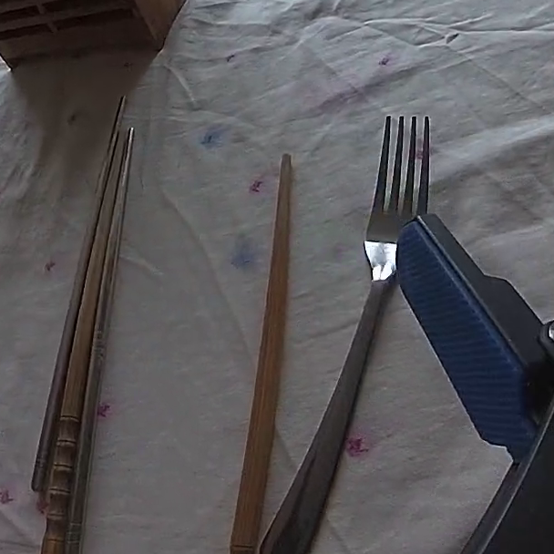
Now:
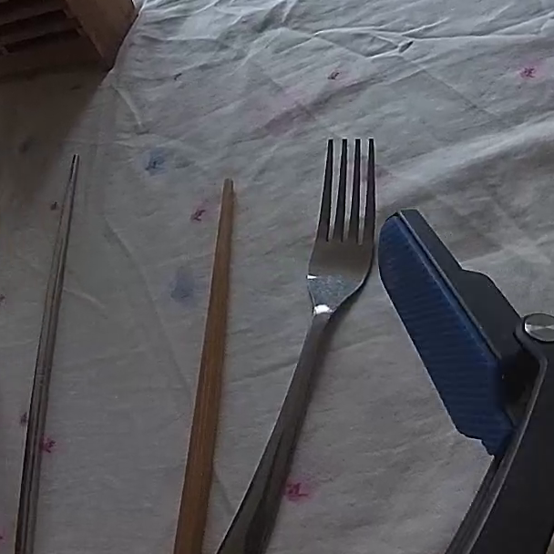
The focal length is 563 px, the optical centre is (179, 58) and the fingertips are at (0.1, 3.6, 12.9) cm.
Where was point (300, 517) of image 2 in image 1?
[361, 472]
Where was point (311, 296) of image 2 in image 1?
[369, 262]
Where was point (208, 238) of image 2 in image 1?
[267, 208]
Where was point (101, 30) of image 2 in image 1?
[154, 11]
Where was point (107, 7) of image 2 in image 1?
out of view
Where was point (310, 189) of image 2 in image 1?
[364, 164]
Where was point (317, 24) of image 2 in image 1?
[367, 14]
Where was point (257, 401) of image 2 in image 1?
[318, 362]
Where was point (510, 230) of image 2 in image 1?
[552, 204]
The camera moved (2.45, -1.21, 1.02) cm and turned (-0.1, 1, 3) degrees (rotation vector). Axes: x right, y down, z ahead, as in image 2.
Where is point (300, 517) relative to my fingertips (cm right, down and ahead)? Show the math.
Match in image 1: (361, 472)
Lens distortion: too large to triangulate
Depth by eye ≈ 12.3 cm
Right of the camera ≈ 3.6 cm
Down from the camera ≈ 13.7 cm
From the fingertips = (right, down, depth) − fingertips = (3.6, 13.7, 12.3) − (0.1, 3.6, 12.9) = (3.5, 10.1, -0.6) cm
If I closed now, would that point be between the fingertips? no
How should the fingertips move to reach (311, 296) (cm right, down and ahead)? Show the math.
Match in image 1: (369, 262)
Lens distortion: too large to triangulate
Depth by eye ≈ 18.2 cm
Right of the camera ≈ 4.7 cm
Down from the camera ≈ 8.4 cm
From the fingertips = (right, down, depth) − fingertips = (4.7, 8.4, 18.2) − (0.1, 3.6, 12.9) = (4.6, 4.8, 5.3) cm
If I closed now, would that point be between the fingertips? no
